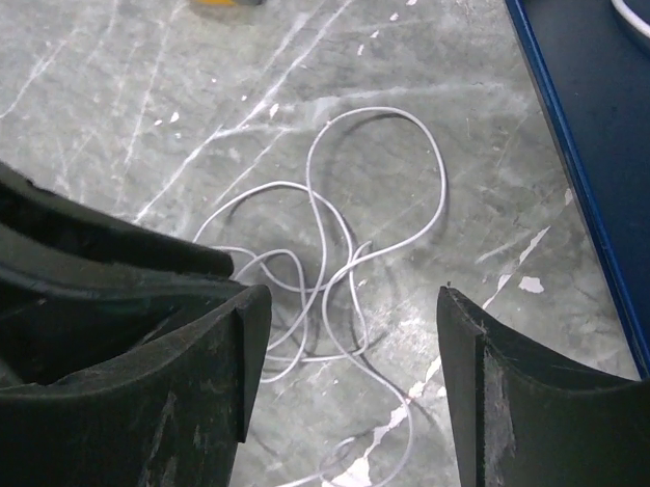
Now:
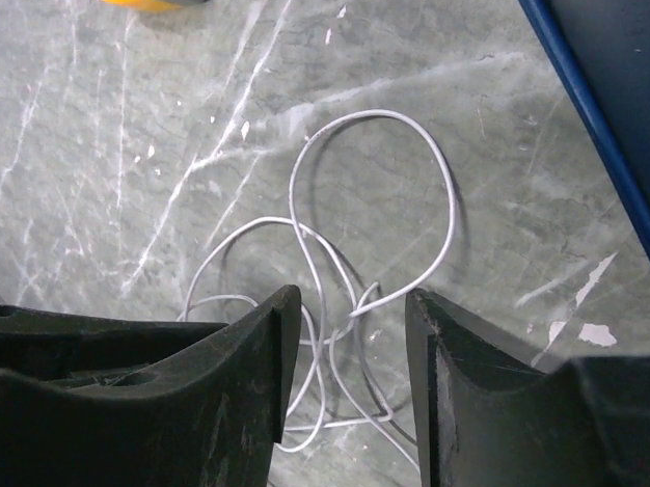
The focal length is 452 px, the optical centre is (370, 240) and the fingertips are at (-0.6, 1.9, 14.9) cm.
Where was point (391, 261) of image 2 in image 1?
[383, 225]
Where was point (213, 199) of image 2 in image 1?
[230, 164]
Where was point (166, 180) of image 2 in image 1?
[185, 143]
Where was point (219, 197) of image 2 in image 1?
[237, 163]
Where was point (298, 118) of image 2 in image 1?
[323, 107]
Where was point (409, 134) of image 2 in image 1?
[414, 130]
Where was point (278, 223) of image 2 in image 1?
[291, 188]
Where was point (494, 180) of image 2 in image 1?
[472, 169]
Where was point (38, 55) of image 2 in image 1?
[68, 17]
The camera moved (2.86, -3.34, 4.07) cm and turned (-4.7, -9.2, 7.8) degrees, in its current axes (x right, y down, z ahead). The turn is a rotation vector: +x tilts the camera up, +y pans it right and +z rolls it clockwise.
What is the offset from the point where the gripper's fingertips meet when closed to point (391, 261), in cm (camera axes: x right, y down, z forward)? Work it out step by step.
Match in image 1: (383, 225)
Lens distortion: small
With the camera's turn undone = (383, 225) rotated by (4.7, 9.2, -7.8) degrees = (452, 180)
Shift in y = 180 − 261 = -81 px
Pixels from centre = 180 − 240 = -60 px
Depth = (focal length × move down − pixels from centre × move ahead) / shift = (452 × (-3.34) − (-60) × 4.07) / (-81) = (-1509.68 − (-244.2)) / (-81) = -1265.48 / (-81) = 15.6 cm
Right of the camera = (x − centre x) × depth / focal length = (391 − 370) × 15.6 / 452 = 0.7 cm
Down from the camera = (y − centre y) × depth / focal length = (261 − 240) × 15.6 / 452 = 0.7 cm
From the fingertips = (right, down, depth) − fingertips = (0.7, 0.7, 15.6) − (-0.6, 1.9, 14.9) = (1.3, -1.2, 0.7) cm
Would closing now pinch that exact spot? maybe
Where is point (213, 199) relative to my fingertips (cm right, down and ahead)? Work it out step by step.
Match in image 1: (230, 164)
Lens distortion: small
With the camera's turn undone = (230, 164) rotated by (4.7, 9.2, -7.8) degrees = (294, 143)
Shift in x = 294 − 213 = 81 px
Pixels from centre = 294 − 370 = -76 px
Depth = (focal length × move right − pixels from centre × move ahead) / shift = (452 × 2.86 − (-76) × 4.07) / 81 = (1292.72 − (-309.32)) / 81 = 1602.04 / 81 = 19.8 cm
Right of the camera = (x − centre x) × depth / focal length = (213 − 370) × 19.8 / 452 = -6.9 cm
Down from the camera = (y − centre y) × depth / focal length = (199 − 240) × 19.8 / 452 = -1.8 cm
From the fingertips = (right, down, depth) − fingertips = (-6.9, -1.8, 19.8) − (-0.6, 1.9, 14.9) = (-6.3, -3.7, 4.9) cm
Would closing now pinch that exact spot? no
